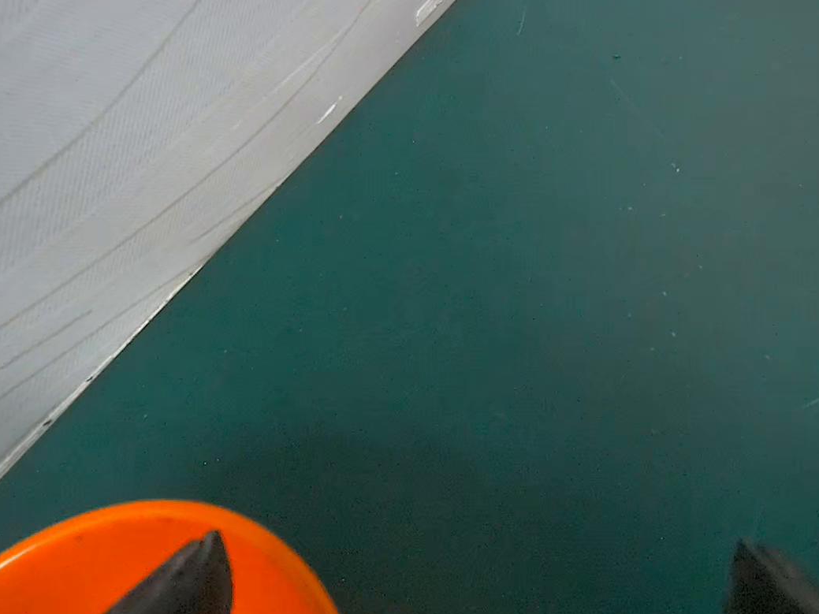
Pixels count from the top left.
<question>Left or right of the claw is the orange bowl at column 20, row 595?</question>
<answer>Left.</answer>
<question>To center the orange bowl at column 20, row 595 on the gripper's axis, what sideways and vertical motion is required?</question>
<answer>Left: 104 mm; down: 27 mm.</answer>
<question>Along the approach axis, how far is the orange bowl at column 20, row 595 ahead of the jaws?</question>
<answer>About 14 mm.</answer>
